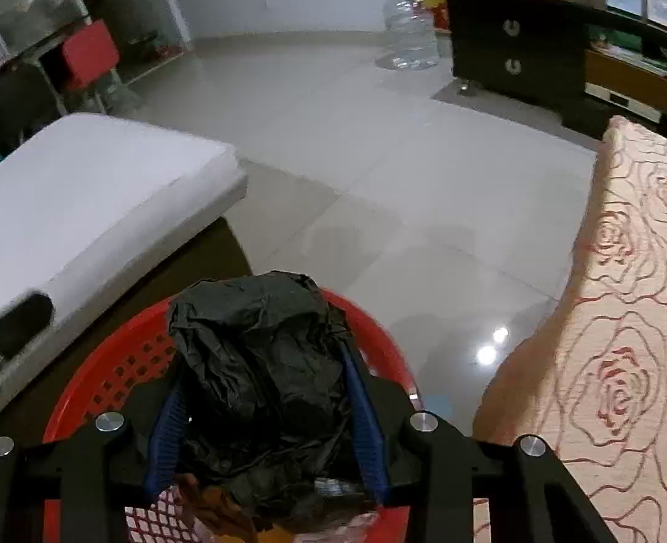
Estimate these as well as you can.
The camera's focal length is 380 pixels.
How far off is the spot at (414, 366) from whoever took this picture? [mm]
Approx. 666 mm.
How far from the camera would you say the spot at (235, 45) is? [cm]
Approx. 253 cm.
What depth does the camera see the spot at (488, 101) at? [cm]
Approx. 123 cm.
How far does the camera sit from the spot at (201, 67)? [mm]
Approx. 2333 mm.
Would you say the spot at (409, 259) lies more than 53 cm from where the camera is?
Yes.
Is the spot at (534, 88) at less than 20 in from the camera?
No.
